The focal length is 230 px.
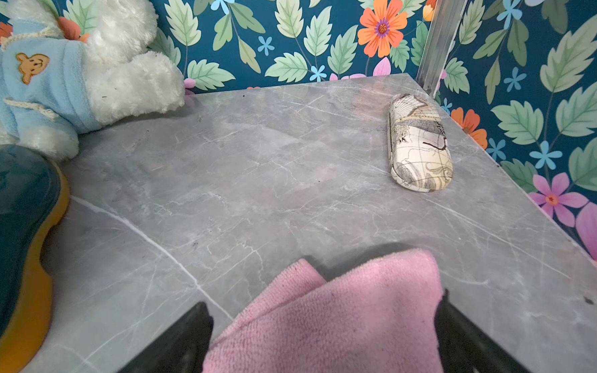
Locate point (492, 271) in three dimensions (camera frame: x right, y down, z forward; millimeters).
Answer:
(156, 64, 170)

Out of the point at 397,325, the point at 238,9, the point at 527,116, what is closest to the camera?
the point at 397,325

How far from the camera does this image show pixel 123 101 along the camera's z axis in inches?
11.95

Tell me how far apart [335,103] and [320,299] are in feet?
0.962

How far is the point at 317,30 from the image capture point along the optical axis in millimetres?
353

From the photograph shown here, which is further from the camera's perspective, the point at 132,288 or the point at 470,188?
the point at 470,188

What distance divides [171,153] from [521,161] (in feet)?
1.474

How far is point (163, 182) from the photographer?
26.9cm

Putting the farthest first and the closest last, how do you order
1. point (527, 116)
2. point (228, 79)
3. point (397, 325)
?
point (228, 79) → point (527, 116) → point (397, 325)

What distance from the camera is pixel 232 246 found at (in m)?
0.207

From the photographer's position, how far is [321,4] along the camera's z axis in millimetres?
333

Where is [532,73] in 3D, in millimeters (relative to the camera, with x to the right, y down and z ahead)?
(277, -125, 246)

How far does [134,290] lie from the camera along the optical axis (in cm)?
19.0

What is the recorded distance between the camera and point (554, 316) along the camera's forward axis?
14.6cm

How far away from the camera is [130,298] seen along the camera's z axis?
18.7 centimetres

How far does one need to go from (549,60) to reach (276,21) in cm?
34.8

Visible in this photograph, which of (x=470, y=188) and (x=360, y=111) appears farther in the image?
(x=360, y=111)

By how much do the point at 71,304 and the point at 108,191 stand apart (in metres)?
0.118

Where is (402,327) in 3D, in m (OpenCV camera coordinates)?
(0.064, 0.081, 0.134)

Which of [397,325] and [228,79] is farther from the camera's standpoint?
[228,79]

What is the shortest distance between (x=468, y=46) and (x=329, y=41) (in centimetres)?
21.1

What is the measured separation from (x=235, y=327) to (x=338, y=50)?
0.385m

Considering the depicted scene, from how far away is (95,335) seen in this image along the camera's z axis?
6.74 inches
